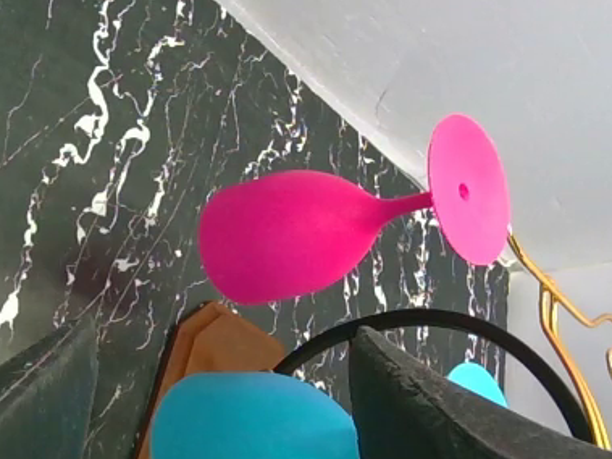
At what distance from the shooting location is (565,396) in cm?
35.4

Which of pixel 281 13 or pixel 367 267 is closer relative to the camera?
pixel 281 13

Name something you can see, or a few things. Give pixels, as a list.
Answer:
- pink wine glass (288, 235)
- blue wine glass (252, 443)

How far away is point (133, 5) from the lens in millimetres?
526

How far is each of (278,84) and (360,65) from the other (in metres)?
0.099

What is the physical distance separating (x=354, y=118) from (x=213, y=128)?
23.0 centimetres

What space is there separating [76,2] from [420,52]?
354 mm

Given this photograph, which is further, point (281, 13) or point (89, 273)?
point (281, 13)

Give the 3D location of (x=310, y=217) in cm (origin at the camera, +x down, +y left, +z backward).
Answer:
(-0.7, -0.2, -36.1)

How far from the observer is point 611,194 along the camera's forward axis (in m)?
0.855

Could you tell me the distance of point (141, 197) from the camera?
0.491 metres

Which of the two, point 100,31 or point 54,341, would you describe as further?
point 100,31

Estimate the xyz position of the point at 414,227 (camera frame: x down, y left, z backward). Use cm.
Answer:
(-0.2, -13.3, -81.8)

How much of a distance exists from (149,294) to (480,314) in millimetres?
569

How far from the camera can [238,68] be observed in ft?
2.015

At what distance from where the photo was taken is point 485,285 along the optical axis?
3.084 ft

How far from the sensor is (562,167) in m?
0.820

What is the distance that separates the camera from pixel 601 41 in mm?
647
